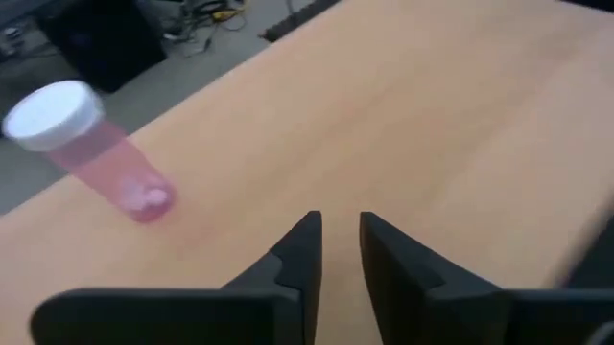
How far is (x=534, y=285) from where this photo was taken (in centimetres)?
10.3

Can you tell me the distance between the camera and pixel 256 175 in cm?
14.7

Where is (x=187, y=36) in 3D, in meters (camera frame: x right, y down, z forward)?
(-0.841, -0.958, 2.129)

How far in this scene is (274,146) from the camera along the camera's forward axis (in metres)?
0.156

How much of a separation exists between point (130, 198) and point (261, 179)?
5.6cm

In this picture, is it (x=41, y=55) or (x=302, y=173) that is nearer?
(x=302, y=173)

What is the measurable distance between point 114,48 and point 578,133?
223.3cm

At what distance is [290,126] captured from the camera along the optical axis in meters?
0.163

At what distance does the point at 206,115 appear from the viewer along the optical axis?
17.9cm

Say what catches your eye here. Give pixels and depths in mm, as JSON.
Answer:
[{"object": "pink bottle", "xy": [91, 152], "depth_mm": 110}]

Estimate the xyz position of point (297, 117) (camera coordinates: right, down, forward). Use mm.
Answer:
(-6, -31, 166)

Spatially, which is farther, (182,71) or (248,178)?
(182,71)

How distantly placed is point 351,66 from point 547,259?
13.5 centimetres

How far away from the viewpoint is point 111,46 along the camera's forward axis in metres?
1.801

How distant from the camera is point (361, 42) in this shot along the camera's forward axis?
0.646 feet

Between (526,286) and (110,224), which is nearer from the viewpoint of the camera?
(526,286)

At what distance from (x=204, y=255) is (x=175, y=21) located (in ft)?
8.444

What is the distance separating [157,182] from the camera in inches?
5.48
